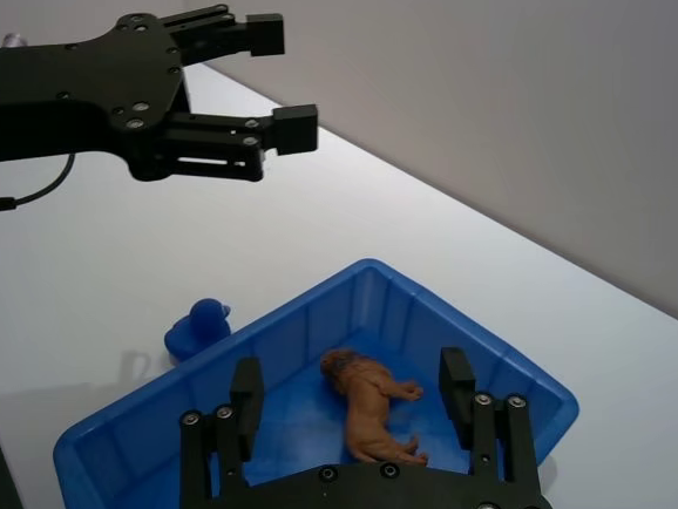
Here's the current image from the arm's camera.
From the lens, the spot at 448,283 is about 45.7 centimetres away.
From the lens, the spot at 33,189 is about 56.1 centimetres away.
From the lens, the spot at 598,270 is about 48.2 centimetres away.
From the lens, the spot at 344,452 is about 31.3 centimetres away.
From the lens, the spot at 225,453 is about 13.5 centimetres away.
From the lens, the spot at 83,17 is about 76.1 centimetres away.
